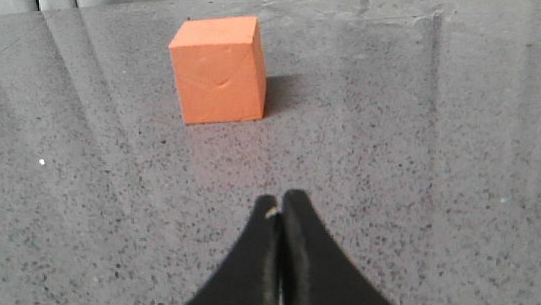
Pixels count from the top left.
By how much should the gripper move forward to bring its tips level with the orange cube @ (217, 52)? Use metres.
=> The orange cube @ (217, 52): 0.235 metres.
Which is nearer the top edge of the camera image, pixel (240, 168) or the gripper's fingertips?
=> Pixel (240, 168) is nearer the top of the camera image than the gripper's fingertips.
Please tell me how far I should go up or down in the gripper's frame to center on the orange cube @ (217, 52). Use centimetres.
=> Move the gripper 2.2 centimetres down.
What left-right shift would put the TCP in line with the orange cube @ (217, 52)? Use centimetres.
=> It comes to 4.9 centimetres to the left.
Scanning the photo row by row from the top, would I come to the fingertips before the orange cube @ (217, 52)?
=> No.
